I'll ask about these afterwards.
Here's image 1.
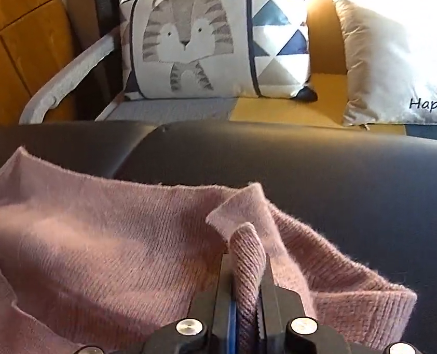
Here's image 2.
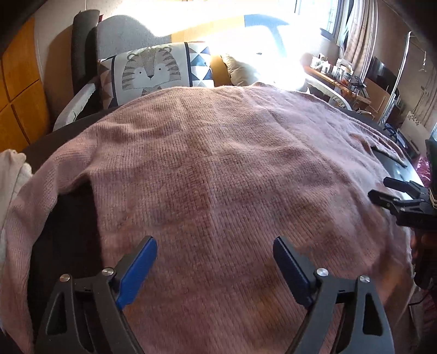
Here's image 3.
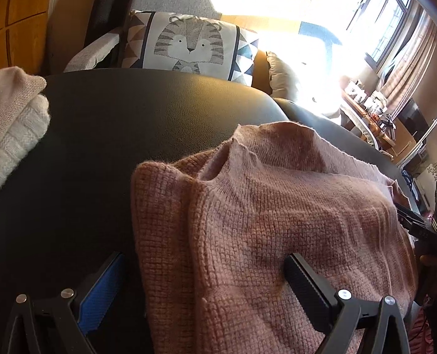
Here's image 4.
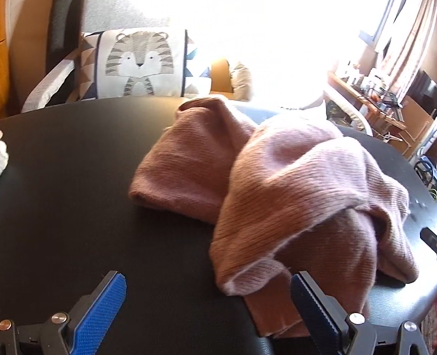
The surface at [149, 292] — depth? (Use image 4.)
Approx. 14.4 cm
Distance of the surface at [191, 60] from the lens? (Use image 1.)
Approx. 74.3 cm
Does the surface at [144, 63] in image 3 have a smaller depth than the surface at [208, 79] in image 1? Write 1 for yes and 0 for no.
1
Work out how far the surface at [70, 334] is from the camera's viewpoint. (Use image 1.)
Approx. 17.3 cm
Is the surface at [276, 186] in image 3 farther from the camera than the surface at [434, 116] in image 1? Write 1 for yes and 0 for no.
0
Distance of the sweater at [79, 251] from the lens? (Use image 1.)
Approx. 20.5 cm
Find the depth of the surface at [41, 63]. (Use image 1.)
Approx. 115.9 cm
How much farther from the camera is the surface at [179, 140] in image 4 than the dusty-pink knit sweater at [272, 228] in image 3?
10.9 cm
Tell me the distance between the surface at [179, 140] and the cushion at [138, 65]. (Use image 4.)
Approx. 55.9 cm
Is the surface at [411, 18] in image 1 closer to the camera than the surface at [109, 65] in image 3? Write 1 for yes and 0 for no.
1
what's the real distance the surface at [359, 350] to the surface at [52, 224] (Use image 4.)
Approx. 23.6 cm
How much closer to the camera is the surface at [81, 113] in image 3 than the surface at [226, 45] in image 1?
53.9 cm
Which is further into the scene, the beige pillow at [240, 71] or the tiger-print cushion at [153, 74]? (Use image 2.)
The beige pillow
